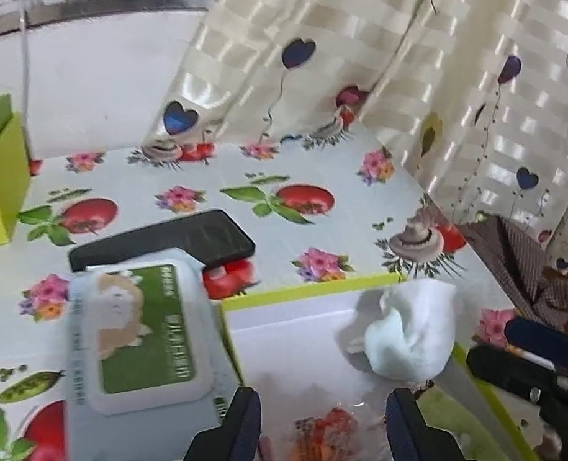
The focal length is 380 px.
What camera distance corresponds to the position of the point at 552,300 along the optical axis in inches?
19.51

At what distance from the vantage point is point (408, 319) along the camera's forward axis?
238mm

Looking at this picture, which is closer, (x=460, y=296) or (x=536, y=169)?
(x=460, y=296)

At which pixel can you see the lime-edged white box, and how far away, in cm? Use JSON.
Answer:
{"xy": [285, 332], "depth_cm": 27.4}

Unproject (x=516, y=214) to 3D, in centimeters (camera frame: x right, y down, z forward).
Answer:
(48.3, -5.3, 70.1)

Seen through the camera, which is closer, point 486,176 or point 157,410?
point 157,410

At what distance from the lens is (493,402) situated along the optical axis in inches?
8.26

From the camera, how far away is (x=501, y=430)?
198 mm

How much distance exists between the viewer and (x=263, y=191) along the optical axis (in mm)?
452

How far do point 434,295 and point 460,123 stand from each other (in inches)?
14.99

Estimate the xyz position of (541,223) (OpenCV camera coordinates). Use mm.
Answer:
(545, -39, 687)

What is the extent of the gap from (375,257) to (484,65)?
1.114ft

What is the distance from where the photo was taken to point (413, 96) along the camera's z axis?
1.775 ft

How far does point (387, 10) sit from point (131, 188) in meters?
0.377

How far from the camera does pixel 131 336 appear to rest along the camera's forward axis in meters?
0.178

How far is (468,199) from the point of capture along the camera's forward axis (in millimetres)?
724

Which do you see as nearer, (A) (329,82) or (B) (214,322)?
(B) (214,322)

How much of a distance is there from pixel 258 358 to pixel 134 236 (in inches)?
6.59
